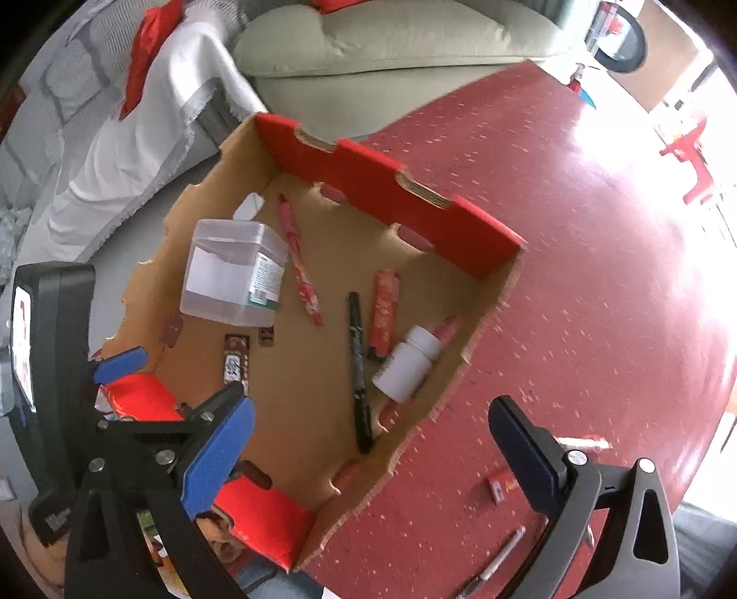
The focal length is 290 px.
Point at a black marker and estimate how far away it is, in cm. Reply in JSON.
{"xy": [357, 363], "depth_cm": 22.6}
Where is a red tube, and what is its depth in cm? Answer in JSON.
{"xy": [382, 314], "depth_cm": 22.8}
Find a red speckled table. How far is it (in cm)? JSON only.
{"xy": [599, 276], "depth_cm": 23.0}
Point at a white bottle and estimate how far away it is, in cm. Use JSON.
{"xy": [408, 363], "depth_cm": 20.4}
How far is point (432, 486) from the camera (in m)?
0.22
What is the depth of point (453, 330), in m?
0.23
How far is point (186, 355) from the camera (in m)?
0.25
